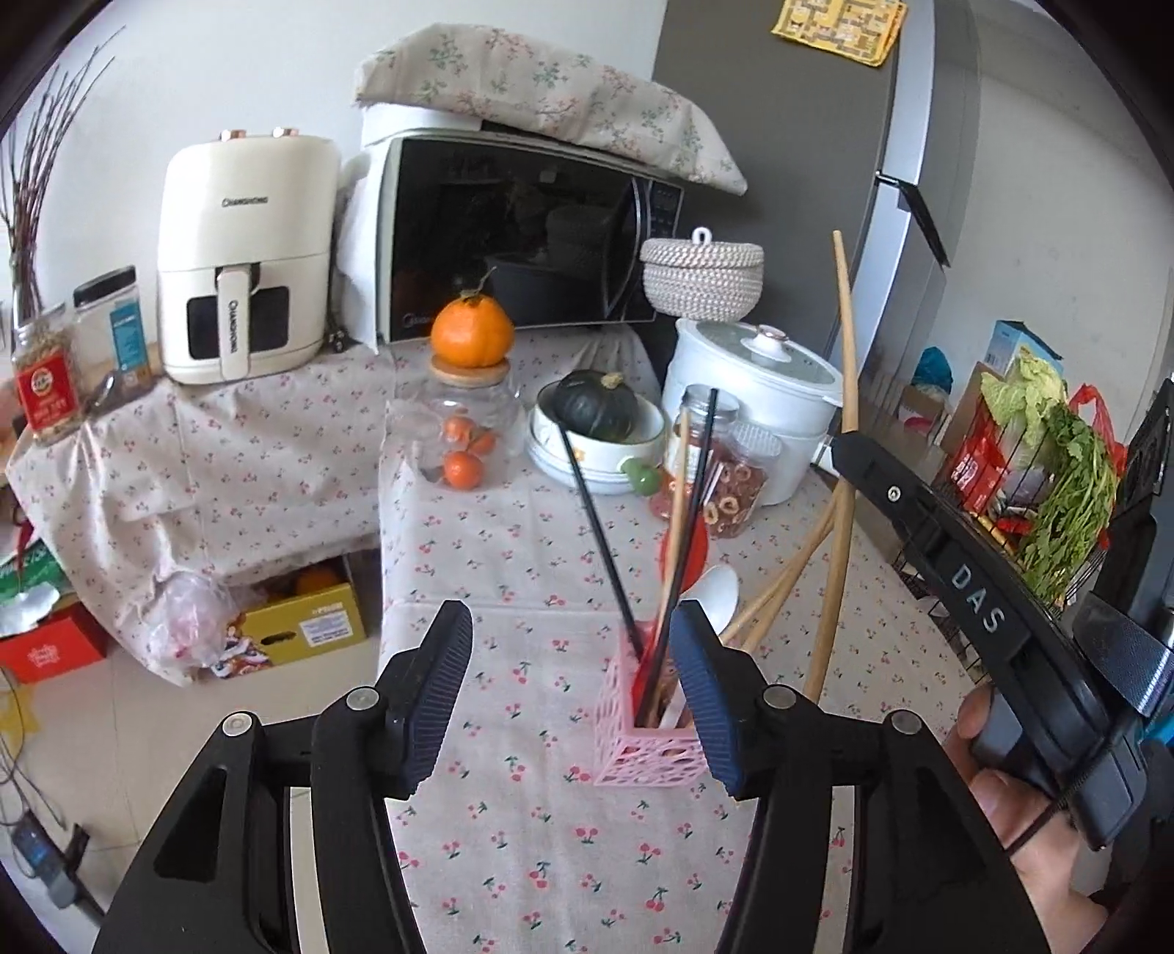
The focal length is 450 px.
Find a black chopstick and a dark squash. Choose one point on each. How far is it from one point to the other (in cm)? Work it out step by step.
Black chopstick: pixel (585, 494), depth ≈ 48.4 cm
Dark squash: pixel (593, 405), depth ≈ 47.6 cm
Offset in the image plane ≈ 9.6 cm
Depth offset = 48.4 - 47.6 = 0.8 cm
Straight-line distance = sqrt(offset in the image plane^2 + depth offset^2) = sqrt(9.6^2 + 0.8^2) = 9.6 cm
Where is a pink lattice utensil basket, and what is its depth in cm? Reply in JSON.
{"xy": [629, 756], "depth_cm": 22.4}
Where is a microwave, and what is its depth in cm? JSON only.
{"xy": [544, 223], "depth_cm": 49.8}
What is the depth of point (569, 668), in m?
0.330
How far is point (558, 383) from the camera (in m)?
0.508
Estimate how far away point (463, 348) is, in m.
0.400
